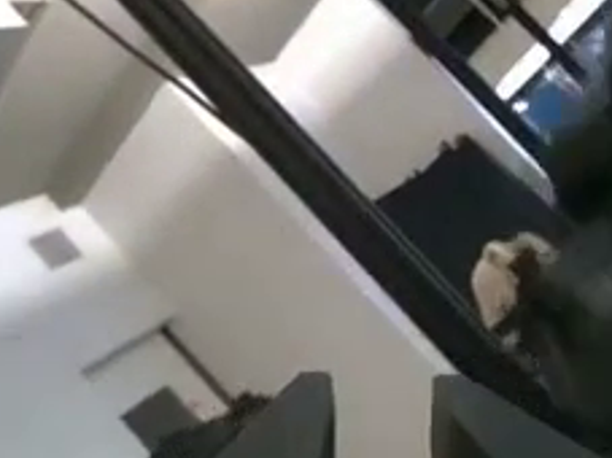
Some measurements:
Which one is farther, camera-wise: pixel (370, 343) or pixel (306, 394)?
1. pixel (370, 343)
2. pixel (306, 394)
1. pixel (370, 343)
In this picture, how far from the camera is pixel (332, 39)?
1. 4.97 metres
2. 22.61 metres
3. 48.24 metres
4. 10.60 metres
1. 4.97 metres
Does the gap between the lens and pixel (211, 233) exceed 9 metres?
1. Yes
2. No
2. No
Estimate the camera's range to pixel (270, 47).
1. 1.11 metres
2. 5.04 metres
3. 0.52 metres
4. 2.37 metres
2. 5.04 metres
